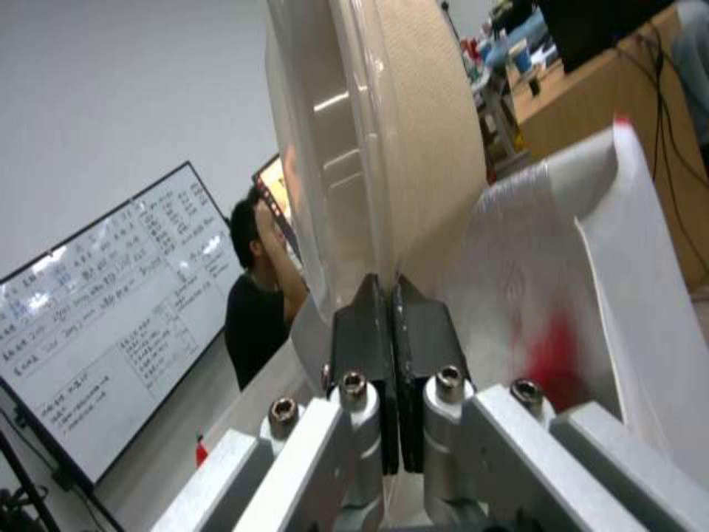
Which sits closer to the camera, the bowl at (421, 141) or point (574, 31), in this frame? bowl at (421, 141)
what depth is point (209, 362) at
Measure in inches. 104.4
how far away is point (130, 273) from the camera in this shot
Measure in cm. 222.9
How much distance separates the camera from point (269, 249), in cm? 157.7
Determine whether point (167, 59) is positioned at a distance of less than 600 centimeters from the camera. Yes
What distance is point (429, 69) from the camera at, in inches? 5.6
